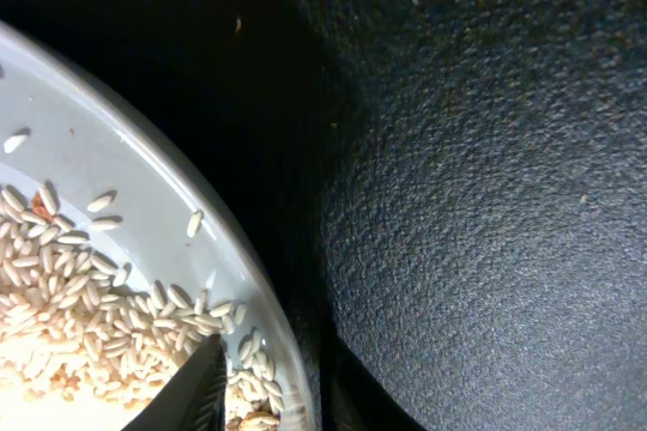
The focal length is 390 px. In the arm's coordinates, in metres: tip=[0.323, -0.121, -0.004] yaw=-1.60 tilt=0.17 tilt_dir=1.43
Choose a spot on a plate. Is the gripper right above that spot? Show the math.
Plate: pixel (96, 150)
Going straight down, the gripper lands at: (272, 353)
Offset right in the picture: about -0.040 m
Offset up in the picture: about 0.048 m
Picture right, in the arm's axes = (cos(yaw), sin(yaw)) = (cos(-1.60), sin(-1.60)) = (-0.029, -1.000)
Picture up, in the arm's axes = (-sin(yaw), cos(yaw)) = (1.000, -0.029)
Move = offset right * picture right + offset up * picture up = -0.040 * (-0.029, -1.000) + 0.048 * (1.000, -0.029) = (0.049, 0.039) m
Target = tip + move = (0.323, -0.121) + (0.049, 0.039) = (0.372, -0.082) m
Distance to move = sqrt(0.049^2 + 0.039^2) = 0.063 m
Lined up (within 0.02 m)? 0.063 >= 0.02, so no
